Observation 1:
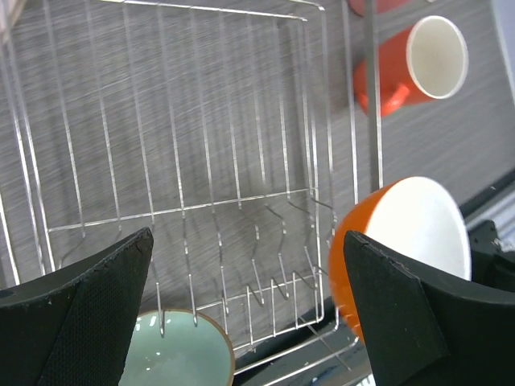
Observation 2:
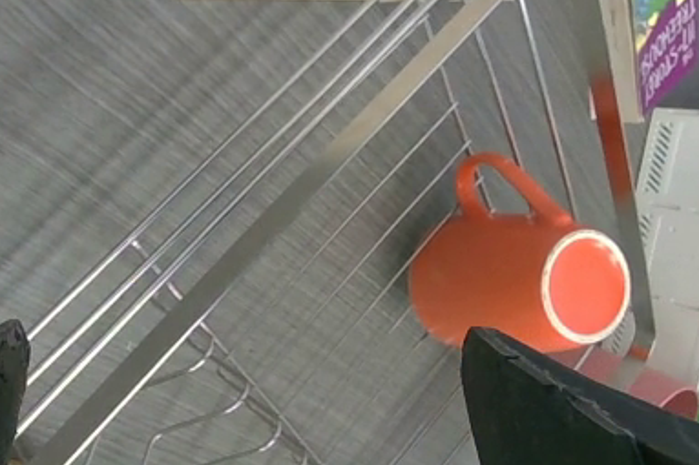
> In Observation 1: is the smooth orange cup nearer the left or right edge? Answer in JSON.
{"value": "right"}
